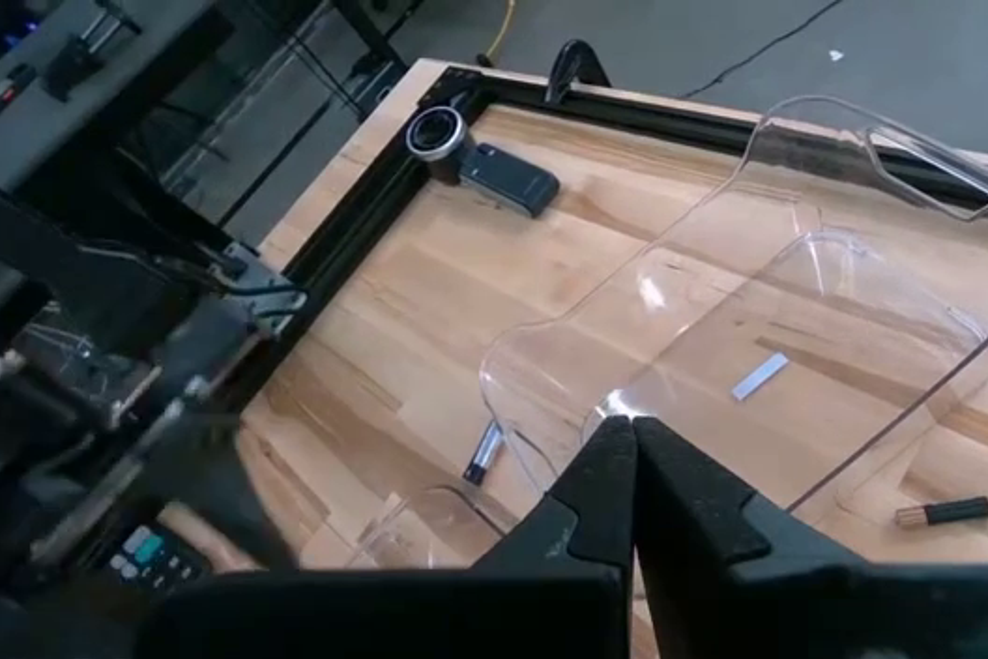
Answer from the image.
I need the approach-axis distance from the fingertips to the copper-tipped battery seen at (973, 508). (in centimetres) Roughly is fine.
16 cm
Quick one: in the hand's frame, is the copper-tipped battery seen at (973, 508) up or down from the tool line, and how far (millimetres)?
down 130 mm
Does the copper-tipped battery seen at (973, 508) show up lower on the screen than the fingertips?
yes
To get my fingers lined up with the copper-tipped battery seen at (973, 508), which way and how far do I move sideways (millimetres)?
right 185 mm
